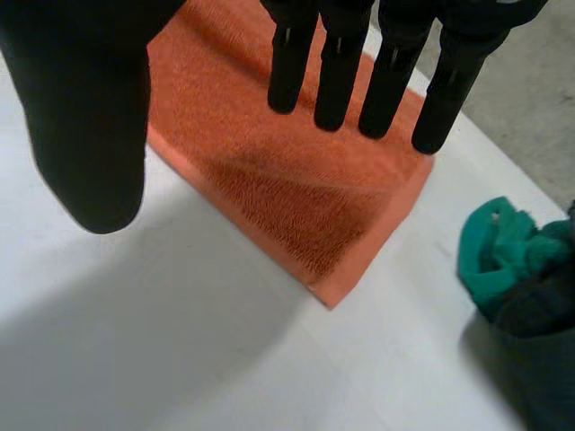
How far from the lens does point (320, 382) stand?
167mm

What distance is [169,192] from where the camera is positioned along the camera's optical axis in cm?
18.6

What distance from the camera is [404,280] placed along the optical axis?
0.762ft

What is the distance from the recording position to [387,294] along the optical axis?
0.217m

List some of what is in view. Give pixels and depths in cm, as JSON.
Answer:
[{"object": "teal cloth", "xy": [499, 256], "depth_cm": 26.1}, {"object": "dark garment", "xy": [549, 359], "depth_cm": 17.6}]

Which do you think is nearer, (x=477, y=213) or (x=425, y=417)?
(x=425, y=417)

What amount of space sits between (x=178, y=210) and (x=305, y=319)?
0.085 meters

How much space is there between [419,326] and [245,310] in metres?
0.113

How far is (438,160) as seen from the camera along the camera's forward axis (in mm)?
391

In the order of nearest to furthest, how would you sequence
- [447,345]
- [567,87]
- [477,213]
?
[447,345], [477,213], [567,87]

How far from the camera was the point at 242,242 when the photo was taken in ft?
0.614

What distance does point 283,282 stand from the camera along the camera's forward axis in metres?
0.187

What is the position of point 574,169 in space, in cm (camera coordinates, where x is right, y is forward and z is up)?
(43.1, 52.0, 6.4)

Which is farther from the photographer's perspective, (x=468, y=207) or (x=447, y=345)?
(x=468, y=207)

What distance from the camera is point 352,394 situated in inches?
6.75

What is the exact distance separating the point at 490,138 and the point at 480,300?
41.4 cm

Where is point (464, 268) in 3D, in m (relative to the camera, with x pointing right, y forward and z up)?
(0.138, 0.271, -0.043)

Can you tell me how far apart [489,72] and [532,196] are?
0.654 feet
